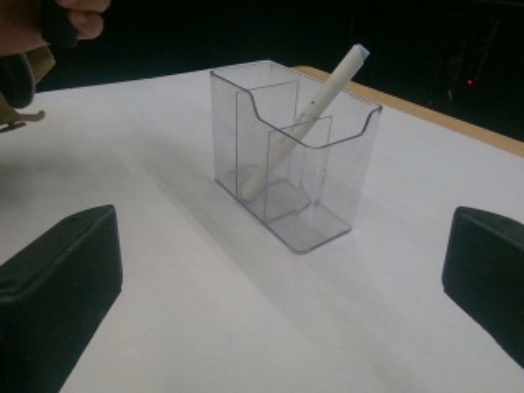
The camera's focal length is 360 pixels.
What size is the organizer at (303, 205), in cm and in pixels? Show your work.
Real size ≈ 12.3 cm
Opposite edges: (262, 223), (301, 74)
Size in pixels = √((301 − 262)² + (223 − 74)²) = 154 px
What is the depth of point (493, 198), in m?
0.330
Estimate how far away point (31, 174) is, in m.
0.340
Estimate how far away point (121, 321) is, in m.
0.208
